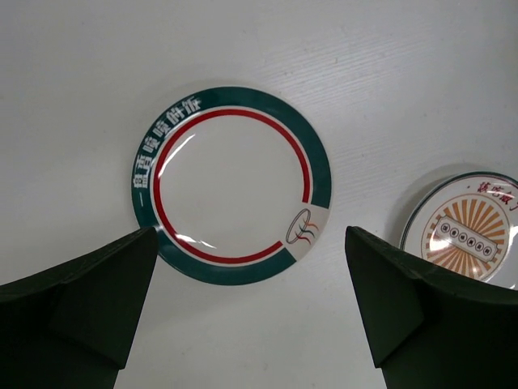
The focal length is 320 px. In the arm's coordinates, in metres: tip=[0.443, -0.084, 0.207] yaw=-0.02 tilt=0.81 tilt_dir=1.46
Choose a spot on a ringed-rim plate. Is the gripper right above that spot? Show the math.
Ringed-rim plate: pixel (230, 185)
Spot straight below the gripper: (238, 200)
Error right in the picture: about -0.008 m
Error up in the picture: about 0.015 m
Picture right, in the arm's axes = (cos(yaw), sin(yaw)) = (cos(-0.02), sin(-0.02)) = (1.000, -0.020)
Picture up, in the arm's axes = (-sin(yaw), cos(yaw)) = (0.020, 1.000)
Move = error right * picture right + error up * picture up = -0.008 * (1.000, -0.020) + 0.015 * (0.020, 1.000) = (-0.008, 0.015) m
Goal = tip + move = (0.443, -0.084) + (-0.008, 0.015) = (0.435, -0.069) m
Distance to move = sqrt((-0.008)^2 + 0.015^2) = 0.017 m
Lined up (within 0.02 m)? 0.017 < 0.02, so yes
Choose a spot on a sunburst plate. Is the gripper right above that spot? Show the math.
Sunburst plate: pixel (473, 231)
Spot straight below the gripper: (238, 200)
Error right in the picture: about 0.273 m
Error up in the picture: about -0.042 m
Picture right, in the arm's axes = (cos(yaw), sin(yaw)) = (cos(-0.02), sin(-0.02)) = (1.000, -0.020)
Picture up, in the arm's axes = (-sin(yaw), cos(yaw)) = (0.020, 1.000)
Move = error right * picture right + error up * picture up = 0.273 * (1.000, -0.020) + (-0.042) * (0.020, 1.000) = (0.272, -0.047) m
Goal = tip + move = (0.443, -0.084) + (0.272, -0.047) = (0.715, -0.131) m
Distance to move = sqrt(0.272^2 + (-0.047)^2) = 0.276 m
Lined up (within 0.02 m)? 0.276 >= 0.02, so no
